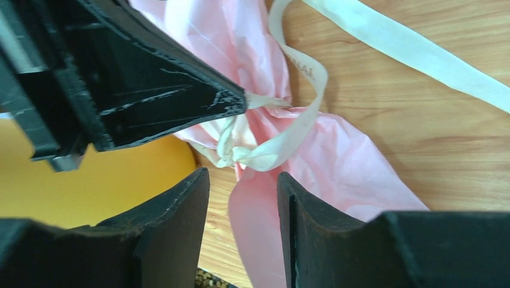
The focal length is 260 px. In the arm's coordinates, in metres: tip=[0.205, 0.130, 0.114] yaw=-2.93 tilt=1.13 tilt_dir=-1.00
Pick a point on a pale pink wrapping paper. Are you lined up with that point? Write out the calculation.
Pale pink wrapping paper: pixel (338, 165)
Going straight down, the gripper lands at: (316, 174)
Gap right in the image ≈ 0.027 m
Gap up in the image ≈ 0.007 m
Image right, in the arm's axes = (cos(yaw), sin(yaw)) = (cos(-2.93), sin(-2.93)) = (-0.978, -0.210)
Image up, in the arm's axes = (-sin(yaw), cos(yaw)) = (0.210, -0.978)
Move = gap right × image right + gap up × image up = 0.027 × (-0.978, -0.210) + 0.007 × (0.210, -0.978) = (-0.025, -0.013) m
Goal = tip + move = (0.205, 0.130) + (-0.025, -0.013) = (0.180, 0.117) m
Distance to move = √((-0.025)² + (-0.013)²) = 0.028 m
Lined up (within 0.02 m)? 0.028 ≥ 0.02, so no
